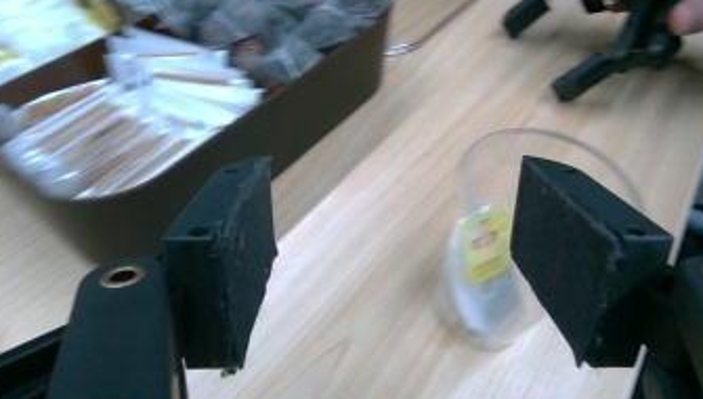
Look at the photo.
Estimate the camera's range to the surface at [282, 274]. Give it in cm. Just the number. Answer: 24.6
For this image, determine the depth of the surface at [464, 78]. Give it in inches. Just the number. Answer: 14.2
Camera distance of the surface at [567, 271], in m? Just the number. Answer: 0.089
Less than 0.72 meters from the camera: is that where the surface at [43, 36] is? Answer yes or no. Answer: Yes.
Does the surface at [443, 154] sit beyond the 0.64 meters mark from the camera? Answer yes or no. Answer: No.
